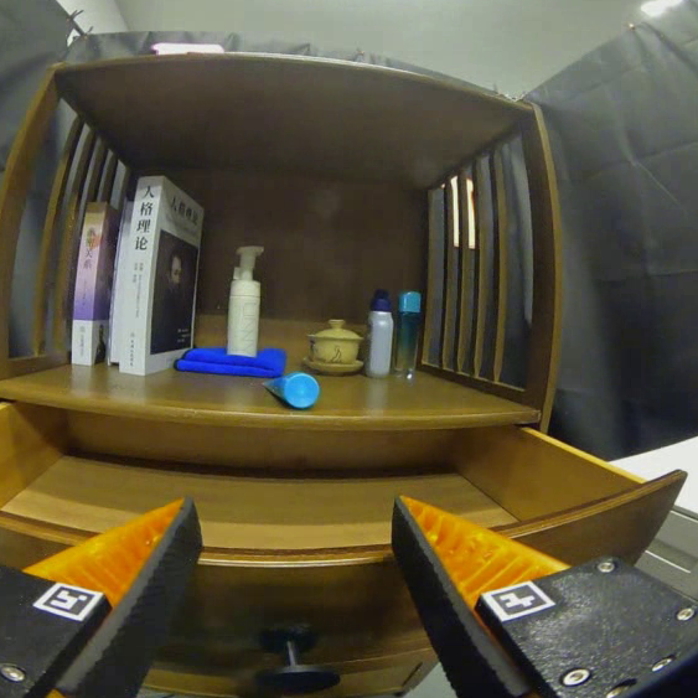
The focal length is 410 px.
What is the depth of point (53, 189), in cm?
39.0
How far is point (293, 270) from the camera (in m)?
0.674
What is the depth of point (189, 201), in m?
0.530
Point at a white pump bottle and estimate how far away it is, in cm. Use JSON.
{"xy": [242, 289], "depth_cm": 56.1}
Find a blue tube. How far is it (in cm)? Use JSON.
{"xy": [298, 388], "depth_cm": 34.7}
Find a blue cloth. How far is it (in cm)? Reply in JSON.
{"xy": [203, 360], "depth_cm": 51.8}
